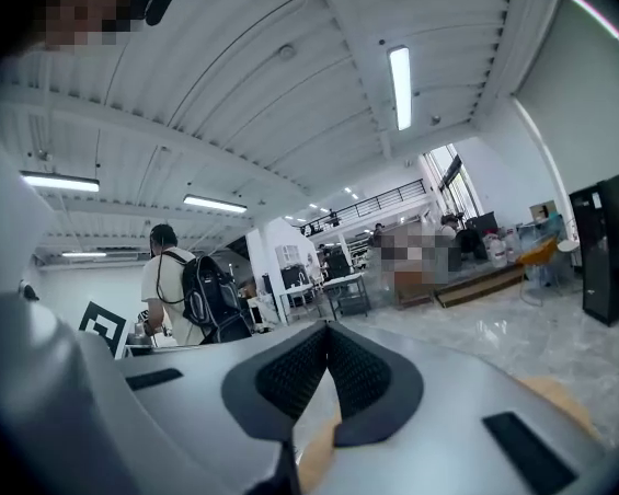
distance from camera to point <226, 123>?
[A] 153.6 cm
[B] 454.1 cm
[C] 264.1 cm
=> [A]
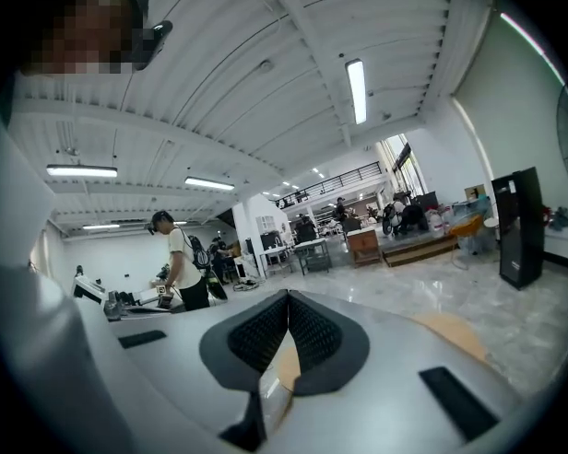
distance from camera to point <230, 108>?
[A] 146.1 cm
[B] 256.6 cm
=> [A]
